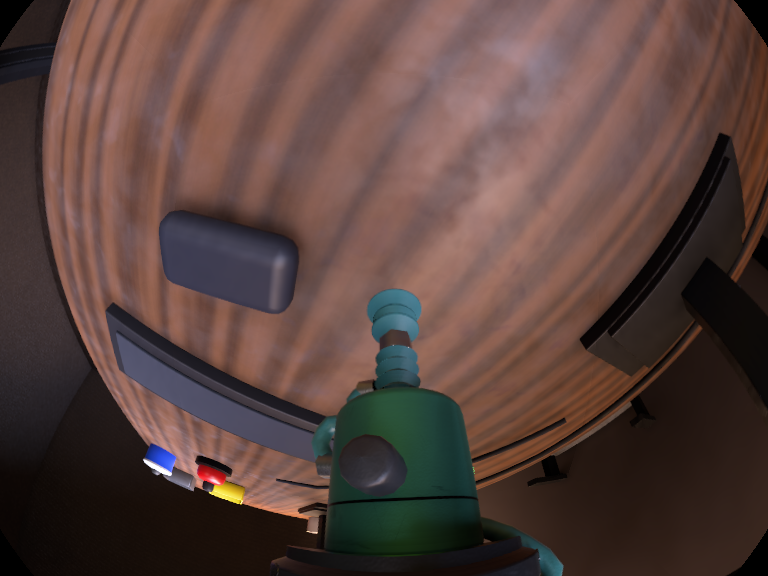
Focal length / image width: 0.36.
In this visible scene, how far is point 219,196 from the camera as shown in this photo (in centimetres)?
15.4

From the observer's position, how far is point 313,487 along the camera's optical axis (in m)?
0.537

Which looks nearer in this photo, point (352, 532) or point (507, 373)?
point (352, 532)

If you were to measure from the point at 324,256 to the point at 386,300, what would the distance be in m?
0.083

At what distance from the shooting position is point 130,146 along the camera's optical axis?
122 millimetres

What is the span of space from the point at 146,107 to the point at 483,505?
2.244 meters

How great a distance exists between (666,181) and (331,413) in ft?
1.424

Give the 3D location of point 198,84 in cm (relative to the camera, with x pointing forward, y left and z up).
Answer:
(10.8, 11.5, 12.6)

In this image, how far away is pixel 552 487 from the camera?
104.7 centimetres

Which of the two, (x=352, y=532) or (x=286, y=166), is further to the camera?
(x=286, y=166)

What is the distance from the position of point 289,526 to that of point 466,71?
10.603 feet

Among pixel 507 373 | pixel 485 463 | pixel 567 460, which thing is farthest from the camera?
pixel 567 460

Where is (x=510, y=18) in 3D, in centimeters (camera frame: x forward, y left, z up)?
(8.9, -7.3, 15.5)

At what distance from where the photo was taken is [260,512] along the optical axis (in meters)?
1.867

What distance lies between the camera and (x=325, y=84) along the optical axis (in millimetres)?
119

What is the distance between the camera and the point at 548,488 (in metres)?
1.065

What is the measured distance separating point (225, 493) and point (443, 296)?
987 millimetres

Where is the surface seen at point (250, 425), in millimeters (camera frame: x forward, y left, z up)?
(296, 174, -179)

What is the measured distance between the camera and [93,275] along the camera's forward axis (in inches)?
7.33

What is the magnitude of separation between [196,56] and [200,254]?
0.432 feet

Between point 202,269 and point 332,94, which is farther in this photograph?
point 202,269

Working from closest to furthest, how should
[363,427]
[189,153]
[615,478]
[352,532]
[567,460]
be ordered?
[352,532], [363,427], [189,153], [615,478], [567,460]

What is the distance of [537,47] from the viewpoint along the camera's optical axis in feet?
0.322
